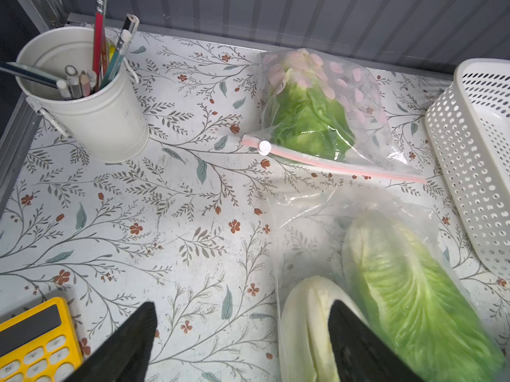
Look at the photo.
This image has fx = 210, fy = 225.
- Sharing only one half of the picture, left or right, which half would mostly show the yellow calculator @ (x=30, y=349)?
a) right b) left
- b)
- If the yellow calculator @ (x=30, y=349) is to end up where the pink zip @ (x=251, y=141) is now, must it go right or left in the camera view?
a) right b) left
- a)
